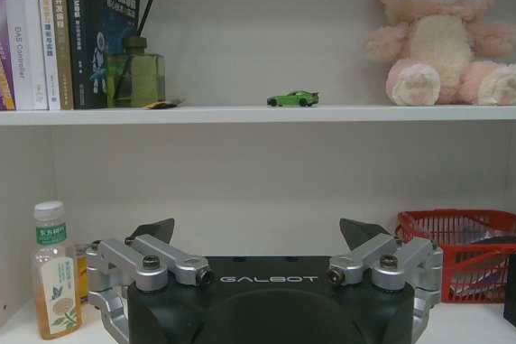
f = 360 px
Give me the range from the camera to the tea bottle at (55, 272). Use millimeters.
523 millimeters or so.

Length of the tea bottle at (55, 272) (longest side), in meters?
Best guess, 0.208 meters.

